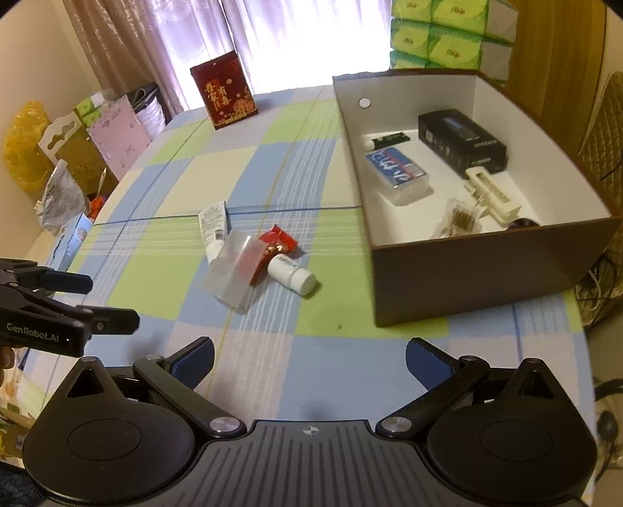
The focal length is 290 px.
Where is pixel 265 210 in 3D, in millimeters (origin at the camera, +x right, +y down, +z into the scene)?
(-63, -60, 398)

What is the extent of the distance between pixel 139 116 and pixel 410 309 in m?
1.583

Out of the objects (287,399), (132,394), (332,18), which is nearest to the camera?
(132,394)

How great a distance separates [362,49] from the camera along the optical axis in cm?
117.8

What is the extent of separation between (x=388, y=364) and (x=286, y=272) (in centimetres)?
13.4

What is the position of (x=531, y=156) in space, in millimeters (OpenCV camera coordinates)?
(279, -128, 282)

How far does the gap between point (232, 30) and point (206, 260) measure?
139.6 cm

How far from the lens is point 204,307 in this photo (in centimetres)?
31.7

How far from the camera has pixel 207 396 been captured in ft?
0.818

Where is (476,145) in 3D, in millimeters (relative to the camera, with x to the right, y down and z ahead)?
(222, -149, 334)

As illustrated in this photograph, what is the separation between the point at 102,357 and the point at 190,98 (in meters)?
1.605

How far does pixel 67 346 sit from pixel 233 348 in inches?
7.09

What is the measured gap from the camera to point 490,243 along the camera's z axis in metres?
0.168

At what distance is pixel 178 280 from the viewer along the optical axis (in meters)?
0.351

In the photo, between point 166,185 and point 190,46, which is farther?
point 190,46

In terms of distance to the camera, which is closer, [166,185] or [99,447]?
[99,447]

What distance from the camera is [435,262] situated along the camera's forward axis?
184 millimetres

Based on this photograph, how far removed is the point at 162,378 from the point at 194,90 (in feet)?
5.782

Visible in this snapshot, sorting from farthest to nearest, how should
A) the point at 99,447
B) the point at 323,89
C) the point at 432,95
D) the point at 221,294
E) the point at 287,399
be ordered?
the point at 323,89 → the point at 432,95 → the point at 221,294 → the point at 287,399 → the point at 99,447

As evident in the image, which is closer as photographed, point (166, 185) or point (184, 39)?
point (166, 185)

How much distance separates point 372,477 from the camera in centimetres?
4.0

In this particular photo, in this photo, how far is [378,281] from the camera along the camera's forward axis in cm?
20.2

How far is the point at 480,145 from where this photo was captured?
1.095ft
